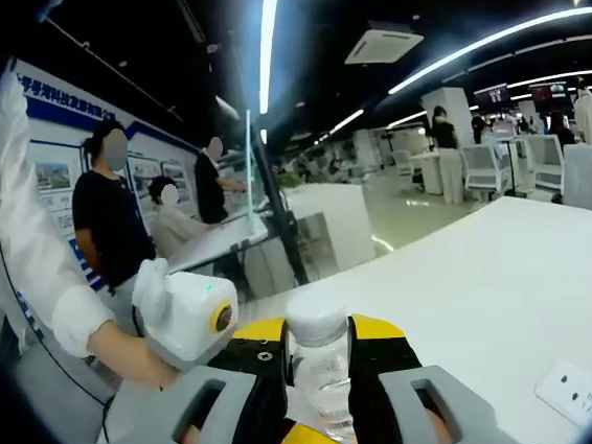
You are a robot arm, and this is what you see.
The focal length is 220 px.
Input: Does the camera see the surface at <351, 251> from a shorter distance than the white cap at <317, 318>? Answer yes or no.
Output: no
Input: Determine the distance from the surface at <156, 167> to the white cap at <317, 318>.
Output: roughly 3.62 m
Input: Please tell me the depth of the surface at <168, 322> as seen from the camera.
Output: 0.12 m, roughly.
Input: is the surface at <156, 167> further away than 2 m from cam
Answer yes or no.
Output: yes
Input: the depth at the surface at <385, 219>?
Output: Approximately 3.15 m.
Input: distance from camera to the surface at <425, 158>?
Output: It's 3.30 m away.
